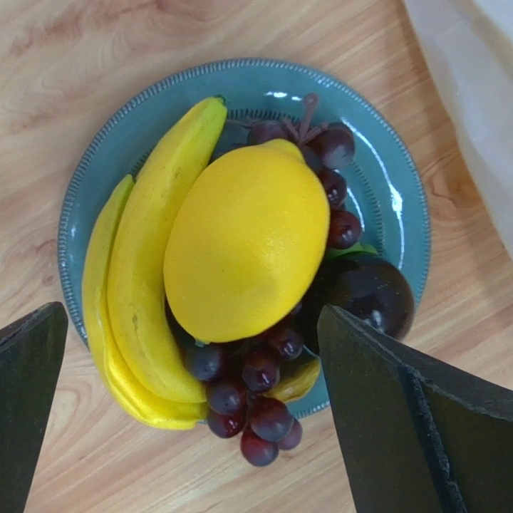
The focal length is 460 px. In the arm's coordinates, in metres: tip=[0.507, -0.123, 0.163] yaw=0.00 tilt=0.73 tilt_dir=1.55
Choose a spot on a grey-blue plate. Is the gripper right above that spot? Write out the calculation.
Grey-blue plate: pixel (262, 86)
Spot straight below the gripper: (191, 295)
Error right in the image ≈ 0.039 m
Error up in the image ≈ 0.100 m
Image right, in the arm's axes = (cos(yaw), sin(yaw)) = (cos(0.00), sin(0.00)) = (1.000, 0.000)
Image up, in the arm's axes = (-sin(yaw), cos(yaw)) = (0.000, 1.000)
Move = error right * image right + error up * image up = 0.039 * (1.000, 0.000) + 0.100 * (0.000, 1.000) = (0.039, 0.100) m
New position = tip + move = (0.507, -0.123) + (0.039, 0.100) = (0.546, -0.023) m
Length of the move = sqrt(0.039^2 + 0.100^2) = 0.107 m
Lined up (within 0.02 m)? 0.107 >= 0.02, so no
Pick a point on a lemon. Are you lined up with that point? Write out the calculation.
Lemon: pixel (246, 243)
Spot straight below the gripper: (191, 295)
Error right in the image ≈ 0.020 m
Error up in the image ≈ 0.022 m
Image right, in the arm's axes = (cos(yaw), sin(yaw)) = (cos(0.00), sin(0.00)) = (1.000, 0.000)
Image up, in the arm's axes = (-sin(yaw), cos(yaw)) = (0.000, 1.000)
Move = error right * image right + error up * image up = 0.020 * (1.000, 0.000) + 0.022 * (0.000, 1.000) = (0.020, 0.022) m
New position = tip + move = (0.507, -0.123) + (0.020, 0.022) = (0.527, -0.101) m
Length of the move = sqrt(0.020^2 + 0.022^2) = 0.030 m
Lined up (within 0.02 m)? 0.030 >= 0.02, so no
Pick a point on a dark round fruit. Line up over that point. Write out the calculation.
Dark round fruit: pixel (259, 451)
Spot straight below the gripper: (191, 295)
Error right in the image ≈ 0.035 m
Error up in the image ≈ -0.089 m
Image right, in the arm's axes = (cos(yaw), sin(yaw)) = (cos(0.00), sin(0.00)) = (1.000, 0.000)
Image up, in the arm's axes = (-sin(yaw), cos(yaw)) = (0.000, 1.000)
Move = error right * image right + error up * image up = 0.035 * (1.000, 0.000) + (-0.089) * (0.000, 1.000) = (0.035, -0.089) m
New position = tip + move = (0.507, -0.123) + (0.035, -0.089) = (0.542, -0.212) m
Length of the move = sqrt(0.035^2 + (-0.089)^2) = 0.096 m
Lined up already (within 0.02 m)? 0.096 >= 0.02, so no
